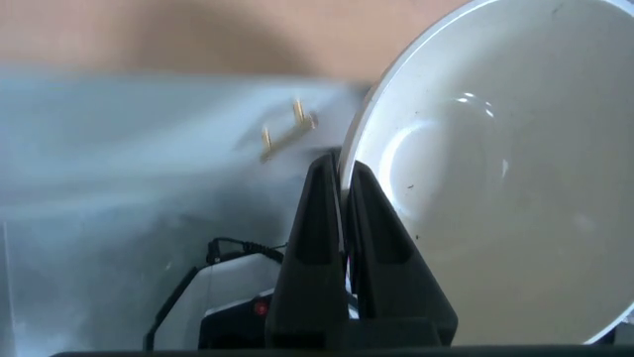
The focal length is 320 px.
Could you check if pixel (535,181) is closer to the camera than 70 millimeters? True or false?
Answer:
False
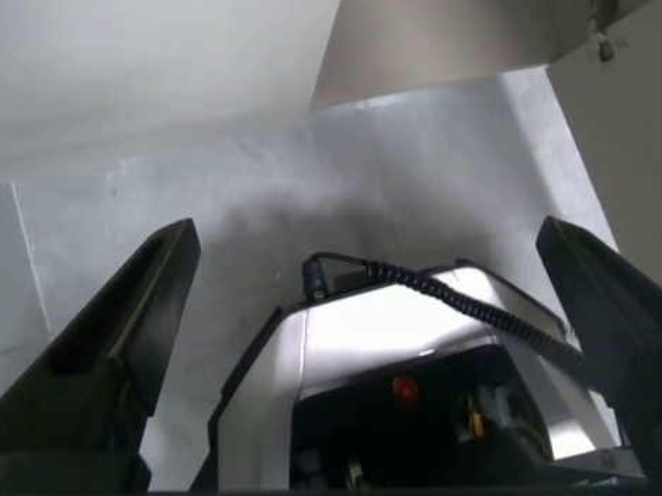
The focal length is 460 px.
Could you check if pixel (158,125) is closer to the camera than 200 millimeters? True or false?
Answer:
False
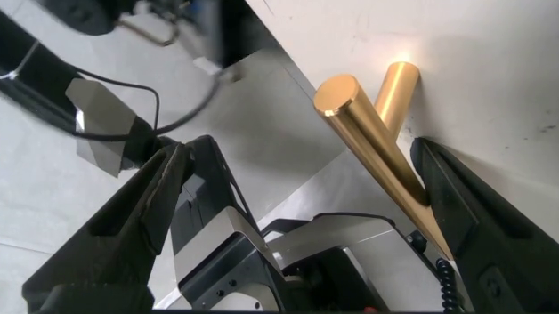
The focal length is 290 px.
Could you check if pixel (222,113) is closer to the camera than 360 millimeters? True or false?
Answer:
False
